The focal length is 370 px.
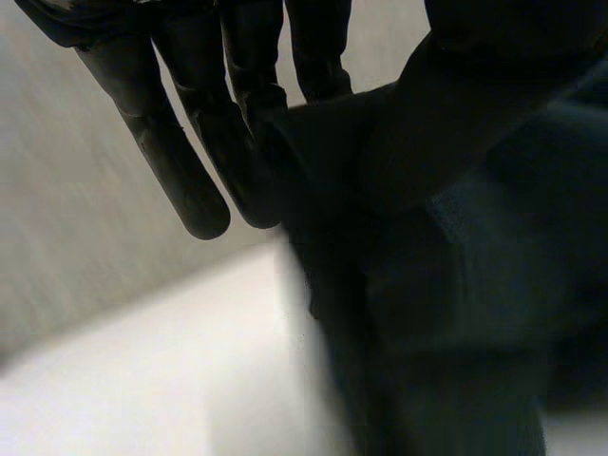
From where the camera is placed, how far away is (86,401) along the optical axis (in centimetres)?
46.9

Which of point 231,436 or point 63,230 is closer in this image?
point 231,436

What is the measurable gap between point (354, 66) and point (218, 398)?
24.39 inches

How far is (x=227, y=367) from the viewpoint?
1.501 ft

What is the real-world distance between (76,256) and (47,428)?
0.929 ft

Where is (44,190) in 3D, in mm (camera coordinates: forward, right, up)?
(595, -420, 66)

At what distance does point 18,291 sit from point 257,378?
0.47 meters

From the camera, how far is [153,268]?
67.5cm

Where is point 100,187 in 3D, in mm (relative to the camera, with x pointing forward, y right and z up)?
(620, -343, 73)

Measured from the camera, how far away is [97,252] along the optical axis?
63.9 cm

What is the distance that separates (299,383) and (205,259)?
366 mm

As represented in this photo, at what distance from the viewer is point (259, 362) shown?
0.45m

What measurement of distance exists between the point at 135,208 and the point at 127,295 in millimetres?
160

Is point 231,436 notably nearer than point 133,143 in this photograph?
Yes

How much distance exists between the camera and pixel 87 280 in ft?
2.11

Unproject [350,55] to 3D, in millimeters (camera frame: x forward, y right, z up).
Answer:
(711, 86, 336)

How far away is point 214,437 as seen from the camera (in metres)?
0.37

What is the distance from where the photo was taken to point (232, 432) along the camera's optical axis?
14.57 inches

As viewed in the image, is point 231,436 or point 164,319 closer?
point 231,436

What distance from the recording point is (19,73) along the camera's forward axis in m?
0.55

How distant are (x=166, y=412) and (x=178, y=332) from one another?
0.15 meters
